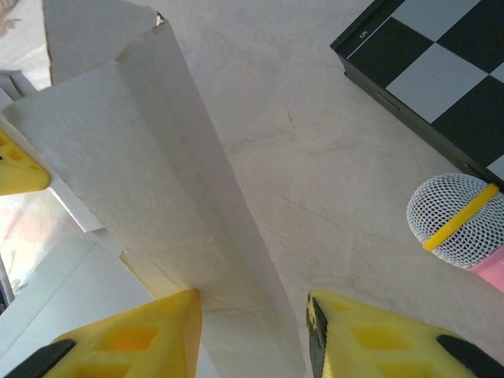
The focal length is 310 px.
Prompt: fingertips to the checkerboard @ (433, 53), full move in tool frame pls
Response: right: 116 mm; up: 65 mm; forward: 148 mm

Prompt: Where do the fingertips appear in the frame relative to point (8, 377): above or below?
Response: above

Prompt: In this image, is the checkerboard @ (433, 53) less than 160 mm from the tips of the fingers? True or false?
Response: false

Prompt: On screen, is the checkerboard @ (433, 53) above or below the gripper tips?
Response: above

